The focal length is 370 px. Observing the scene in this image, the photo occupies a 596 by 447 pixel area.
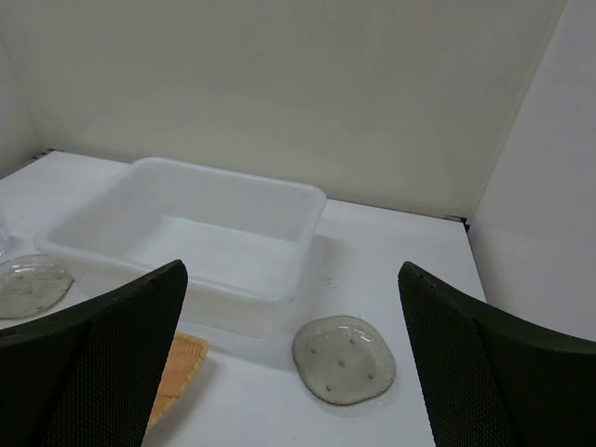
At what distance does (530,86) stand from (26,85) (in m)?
1.18

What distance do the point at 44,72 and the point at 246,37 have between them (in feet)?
1.77

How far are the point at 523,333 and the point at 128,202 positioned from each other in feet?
2.37

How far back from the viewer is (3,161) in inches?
36.25

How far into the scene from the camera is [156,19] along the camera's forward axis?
76.8 centimetres

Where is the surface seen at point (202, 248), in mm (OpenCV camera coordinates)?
(-204, 54, 718)

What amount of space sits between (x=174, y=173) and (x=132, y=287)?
681mm

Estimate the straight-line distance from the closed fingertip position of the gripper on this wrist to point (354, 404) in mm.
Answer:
418

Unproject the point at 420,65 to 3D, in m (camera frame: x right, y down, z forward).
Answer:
(0.229, -0.312, 0.730)

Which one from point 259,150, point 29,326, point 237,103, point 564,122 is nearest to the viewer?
point 29,326

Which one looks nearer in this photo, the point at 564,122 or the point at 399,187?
the point at 564,122

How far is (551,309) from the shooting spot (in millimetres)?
527

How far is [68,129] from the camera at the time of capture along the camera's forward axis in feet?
3.21

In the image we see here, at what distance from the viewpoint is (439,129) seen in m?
0.80

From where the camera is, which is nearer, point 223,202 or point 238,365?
point 238,365

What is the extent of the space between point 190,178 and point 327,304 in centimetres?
37.6

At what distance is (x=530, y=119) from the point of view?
2.271 feet

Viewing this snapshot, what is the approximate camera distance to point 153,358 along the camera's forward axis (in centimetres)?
11.7

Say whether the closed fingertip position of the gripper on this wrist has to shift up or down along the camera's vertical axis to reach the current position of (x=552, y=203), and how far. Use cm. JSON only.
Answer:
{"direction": "up", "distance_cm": 4.6}

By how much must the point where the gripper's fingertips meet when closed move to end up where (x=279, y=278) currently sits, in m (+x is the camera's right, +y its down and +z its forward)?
(-0.043, 0.087, 0.521)

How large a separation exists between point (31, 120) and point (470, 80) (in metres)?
1.10

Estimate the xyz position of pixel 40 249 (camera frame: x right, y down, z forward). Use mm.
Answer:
(-375, 40, 510)

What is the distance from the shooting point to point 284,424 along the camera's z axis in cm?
46.3

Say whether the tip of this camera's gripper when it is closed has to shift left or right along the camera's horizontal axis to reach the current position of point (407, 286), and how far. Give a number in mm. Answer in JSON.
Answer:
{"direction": "right", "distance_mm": 43}

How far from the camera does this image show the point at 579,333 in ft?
1.51

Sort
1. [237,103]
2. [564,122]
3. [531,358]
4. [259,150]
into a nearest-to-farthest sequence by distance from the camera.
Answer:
1. [531,358]
2. [564,122]
3. [237,103]
4. [259,150]

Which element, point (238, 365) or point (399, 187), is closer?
point (238, 365)
